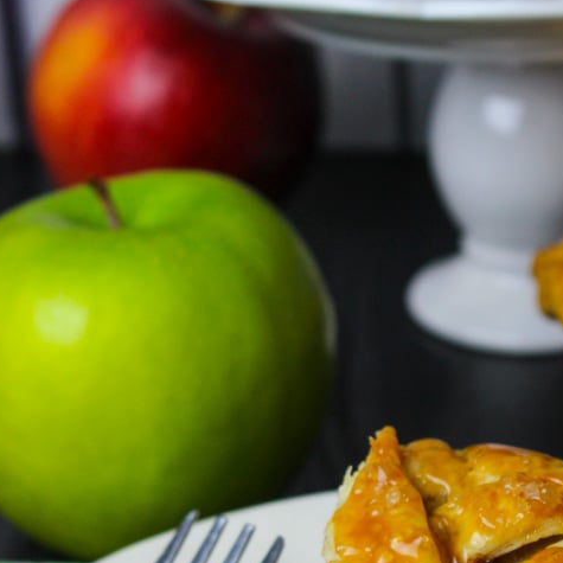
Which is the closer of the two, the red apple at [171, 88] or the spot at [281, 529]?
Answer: the spot at [281, 529]
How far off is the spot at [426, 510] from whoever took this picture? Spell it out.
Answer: four hundred forty-five millimetres
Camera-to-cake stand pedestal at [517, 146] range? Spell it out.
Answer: six hundred thirty-four millimetres
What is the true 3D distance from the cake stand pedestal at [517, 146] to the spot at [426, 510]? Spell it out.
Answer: two hundred seven millimetres
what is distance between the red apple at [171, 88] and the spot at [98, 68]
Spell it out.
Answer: twenty-two millimetres
